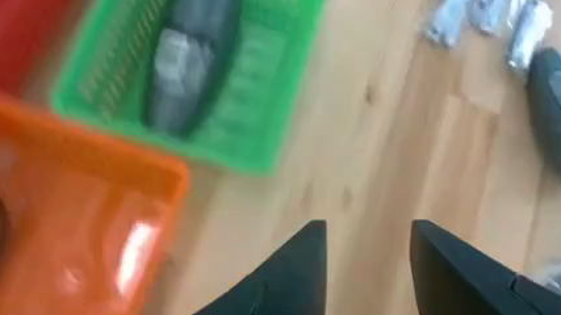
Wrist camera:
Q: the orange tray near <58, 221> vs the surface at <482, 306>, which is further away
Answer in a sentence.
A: When the orange tray near <58, 221> and the surface at <482, 306> are compared by camera distance, the farther is the orange tray near <58, 221>.
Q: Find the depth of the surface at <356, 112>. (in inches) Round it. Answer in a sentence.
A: From where the picture was taken, the surface at <356, 112> is about 12 inches away.
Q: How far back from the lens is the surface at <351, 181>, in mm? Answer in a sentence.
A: From the viewpoint of this photo, the surface at <351, 181> is 286 millimetres away.
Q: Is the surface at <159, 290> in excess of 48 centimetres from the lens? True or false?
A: False.
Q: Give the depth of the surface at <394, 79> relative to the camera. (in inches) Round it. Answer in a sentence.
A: Along the camera's viewing axis, the surface at <394, 79> is 12 inches out.
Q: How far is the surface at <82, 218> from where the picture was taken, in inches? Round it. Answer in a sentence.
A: From the viewpoint of this photo, the surface at <82, 218> is 10 inches away.
